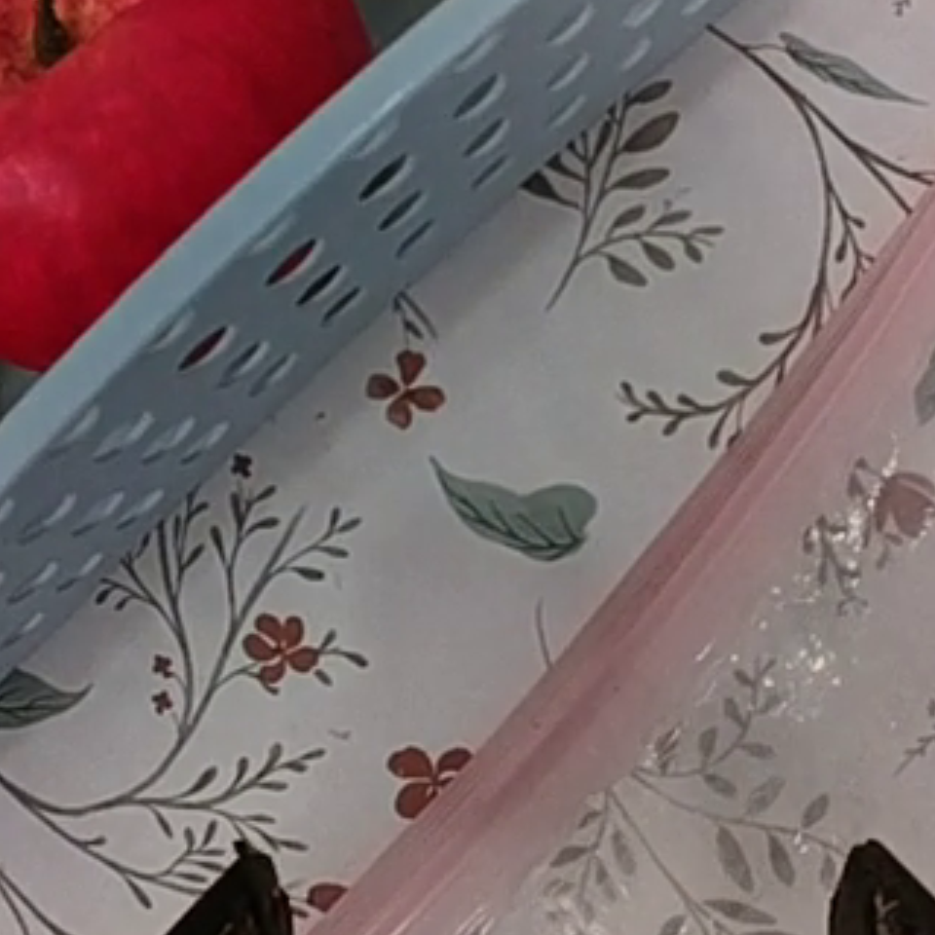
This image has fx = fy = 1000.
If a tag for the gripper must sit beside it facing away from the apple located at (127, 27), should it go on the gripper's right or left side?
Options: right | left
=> right
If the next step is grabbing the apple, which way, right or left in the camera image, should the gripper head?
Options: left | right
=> left
